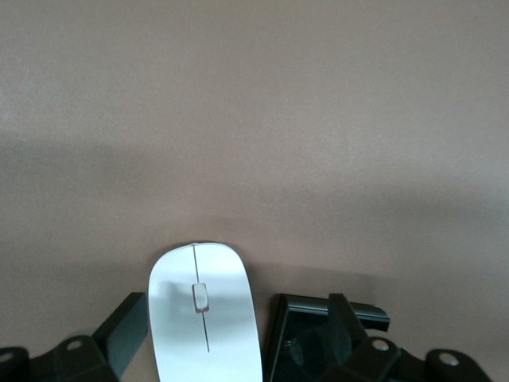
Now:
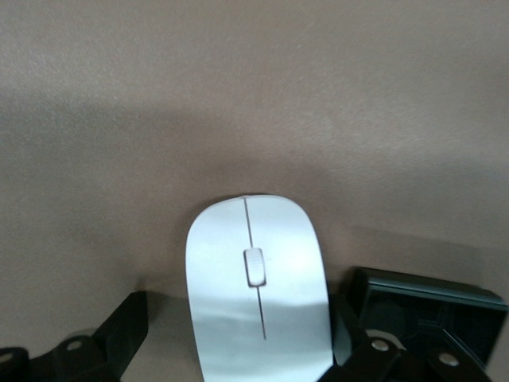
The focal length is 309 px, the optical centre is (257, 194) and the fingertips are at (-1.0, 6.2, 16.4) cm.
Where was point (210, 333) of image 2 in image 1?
[167, 346]
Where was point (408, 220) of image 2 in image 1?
[317, 258]
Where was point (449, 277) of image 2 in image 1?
[351, 299]
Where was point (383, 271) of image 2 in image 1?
[299, 297]
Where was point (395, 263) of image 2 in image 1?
[309, 290]
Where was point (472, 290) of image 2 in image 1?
[366, 308]
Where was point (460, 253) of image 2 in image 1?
[357, 281]
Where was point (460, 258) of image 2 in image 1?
[357, 284]
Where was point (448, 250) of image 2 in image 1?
[348, 278]
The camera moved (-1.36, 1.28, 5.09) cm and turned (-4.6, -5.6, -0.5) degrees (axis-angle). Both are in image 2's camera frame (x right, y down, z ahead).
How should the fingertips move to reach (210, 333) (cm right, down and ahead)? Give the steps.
In image 1: (167, 346)
Lens distortion: small, but the parallax is too slight for a reliable depth
Depth: about 12.4 cm
Right of the camera = (x - centre x) * depth / focal length = (210 - 257) * 12.4 / 309 = -1.9 cm
Down from the camera = (y - centre y) * depth / focal length = (333 - 194) * 12.4 / 309 = 5.6 cm
Offset = (right, down, depth) - fingertips = (-1.9, 5.6, 12.4) - (-1.0, 6.2, 16.4) = (-0.9, -0.6, -4.0) cm
Is that point where the fingertips would close? maybe
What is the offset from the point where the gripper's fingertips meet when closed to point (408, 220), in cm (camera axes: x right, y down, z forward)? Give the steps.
In image 1: (317, 258)
Lens distortion: small
With the camera's turn undone = (317, 258) rotated by (4.6, 5.6, 0.5) degrees = (348, 234)
Parallax in x = 348 - 408 = -60 px
Pixels from centre = 348 - 257 = 91 px
Depth = (focal length * move right - pixels from centre * move ahead) / parallax = (309 * (-1.36) - 91 * 5.09) / (-60) = (-420.24 - 463.19) / (-60) = -883.43 / (-60) = 14.7 cm
Right of the camera = (x - centre x) * depth / focal length = (408 - 257) * 14.7 / 309 = 7.2 cm
Down from the camera = (y - centre y) * depth / focal length = (220 - 194) * 14.7 / 309 = 1.2 cm
Offset = (right, down, depth) - fingertips = (7.2, 1.2, 14.7) - (-1.0, 6.2, 16.4) = (8.2, -5.0, -1.7) cm
Is that point where the fingertips would close? no
